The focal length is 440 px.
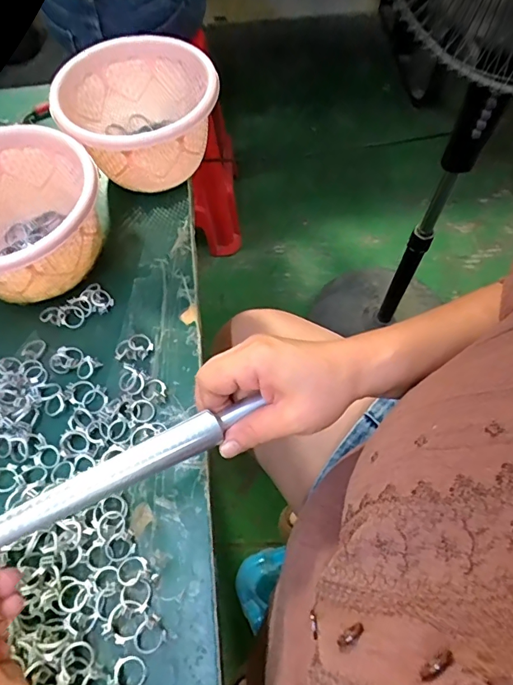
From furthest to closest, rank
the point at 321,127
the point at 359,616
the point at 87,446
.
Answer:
1. the point at 321,127
2. the point at 87,446
3. the point at 359,616

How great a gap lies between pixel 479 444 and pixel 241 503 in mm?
878

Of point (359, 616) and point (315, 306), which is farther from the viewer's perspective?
point (315, 306)

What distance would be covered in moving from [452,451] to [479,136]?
0.613m

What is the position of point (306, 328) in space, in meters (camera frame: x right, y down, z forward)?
(0.060, -0.016, 0.531)

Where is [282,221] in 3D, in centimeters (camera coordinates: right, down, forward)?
(9.8, -45.3, 166.7)

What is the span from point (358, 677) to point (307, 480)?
30.8 cm

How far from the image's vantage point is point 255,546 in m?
0.960

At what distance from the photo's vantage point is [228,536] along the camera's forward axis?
0.979 m

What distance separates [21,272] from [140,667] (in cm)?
28.5

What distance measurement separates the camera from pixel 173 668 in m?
0.278

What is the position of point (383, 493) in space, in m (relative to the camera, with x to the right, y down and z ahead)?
(0.062, 0.074, 0.217)

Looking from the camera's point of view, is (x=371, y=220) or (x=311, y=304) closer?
(x=311, y=304)

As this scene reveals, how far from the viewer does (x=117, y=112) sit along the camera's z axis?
0.467m

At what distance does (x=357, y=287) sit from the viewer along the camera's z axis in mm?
1243

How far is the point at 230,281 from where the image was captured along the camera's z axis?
1.292 metres

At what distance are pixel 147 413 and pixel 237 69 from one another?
1355mm

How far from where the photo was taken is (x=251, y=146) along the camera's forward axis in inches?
61.26

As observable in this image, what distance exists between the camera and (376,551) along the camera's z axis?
0.204m

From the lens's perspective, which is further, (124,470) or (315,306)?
(315,306)

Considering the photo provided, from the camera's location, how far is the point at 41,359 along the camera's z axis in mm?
374

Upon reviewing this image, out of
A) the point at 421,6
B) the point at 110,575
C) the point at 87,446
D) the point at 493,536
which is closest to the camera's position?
the point at 493,536

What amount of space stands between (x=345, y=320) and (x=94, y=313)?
3.114 feet
